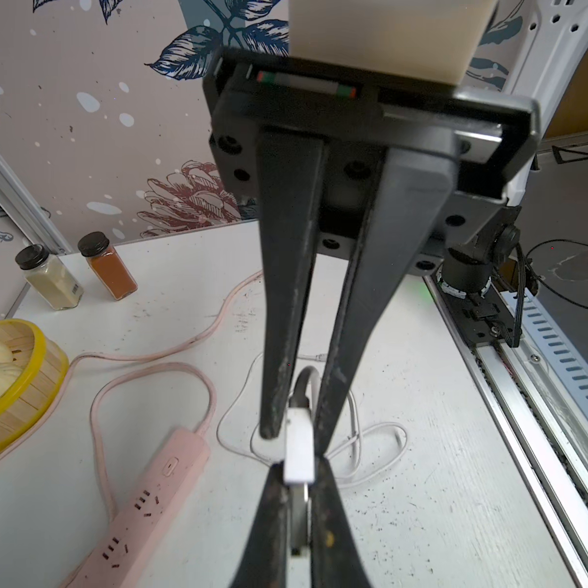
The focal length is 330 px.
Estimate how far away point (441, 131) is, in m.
0.092
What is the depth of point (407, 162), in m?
0.088
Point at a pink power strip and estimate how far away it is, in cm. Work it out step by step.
Location: (116, 562)
Edges: (124, 505), (165, 532)
Apparent size = √((165 − 124)² + (532 − 505)²) = 49 px
Physical size ≈ 4.9 cm
Distance = focal length × physical size / apparent size = 330 × 4.9 / 49 = 33.0 cm
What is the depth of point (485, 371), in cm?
41.0
